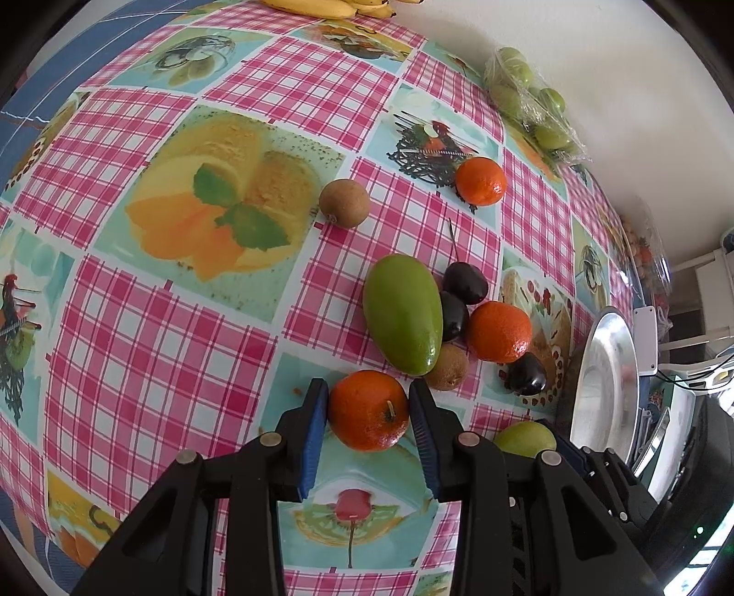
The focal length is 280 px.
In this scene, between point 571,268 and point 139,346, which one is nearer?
point 139,346

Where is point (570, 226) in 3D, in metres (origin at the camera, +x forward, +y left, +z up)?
(0.257, -0.243, 0.105)

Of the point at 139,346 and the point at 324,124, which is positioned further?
the point at 324,124

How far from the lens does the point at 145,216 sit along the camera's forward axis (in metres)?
0.109

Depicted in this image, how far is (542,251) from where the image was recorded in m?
0.222

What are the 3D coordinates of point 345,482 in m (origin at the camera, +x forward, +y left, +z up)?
(0.126, 0.011, -0.086)

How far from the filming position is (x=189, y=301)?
0.375ft

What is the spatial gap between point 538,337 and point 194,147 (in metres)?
0.281

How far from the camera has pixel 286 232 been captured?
13.8 cm

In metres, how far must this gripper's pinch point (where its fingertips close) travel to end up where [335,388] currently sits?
0.020

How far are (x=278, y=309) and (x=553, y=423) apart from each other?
0.237m

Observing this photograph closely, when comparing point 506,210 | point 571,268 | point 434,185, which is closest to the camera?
point 434,185

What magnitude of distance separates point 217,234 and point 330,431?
4.46 inches

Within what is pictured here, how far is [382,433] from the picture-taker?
0.348 ft

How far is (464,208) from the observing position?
0.618 feet

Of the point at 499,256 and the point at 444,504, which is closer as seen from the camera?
the point at 444,504

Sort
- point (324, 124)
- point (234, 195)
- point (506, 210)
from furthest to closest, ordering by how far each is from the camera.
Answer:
1. point (506, 210)
2. point (324, 124)
3. point (234, 195)

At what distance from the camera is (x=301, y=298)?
0.444ft

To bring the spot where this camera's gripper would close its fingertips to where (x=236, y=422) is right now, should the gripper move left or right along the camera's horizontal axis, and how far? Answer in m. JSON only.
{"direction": "left", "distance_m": 0.059}

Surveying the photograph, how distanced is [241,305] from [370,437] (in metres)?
0.083

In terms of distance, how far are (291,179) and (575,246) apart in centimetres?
30.6

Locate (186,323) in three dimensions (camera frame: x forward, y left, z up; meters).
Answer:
(0.112, 0.084, -0.004)

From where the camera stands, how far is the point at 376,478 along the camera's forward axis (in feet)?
0.433

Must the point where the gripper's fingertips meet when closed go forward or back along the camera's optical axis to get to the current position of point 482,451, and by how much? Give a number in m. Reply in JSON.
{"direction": "back", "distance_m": 0.062}

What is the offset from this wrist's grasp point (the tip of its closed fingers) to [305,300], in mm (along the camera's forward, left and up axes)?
(5, 29, 42)

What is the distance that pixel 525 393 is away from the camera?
0.164 m

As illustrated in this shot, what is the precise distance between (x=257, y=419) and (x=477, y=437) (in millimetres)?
95
